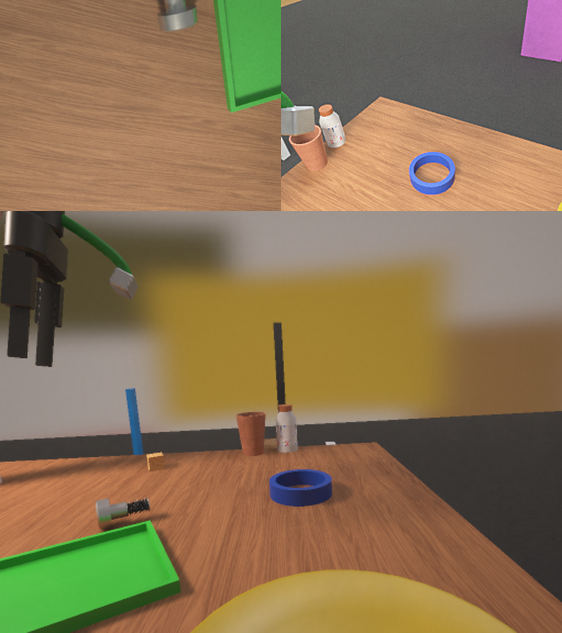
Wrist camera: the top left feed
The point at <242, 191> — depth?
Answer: 417 mm
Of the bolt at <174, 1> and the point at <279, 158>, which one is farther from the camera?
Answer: The point at <279, 158>
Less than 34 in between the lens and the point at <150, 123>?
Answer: Yes
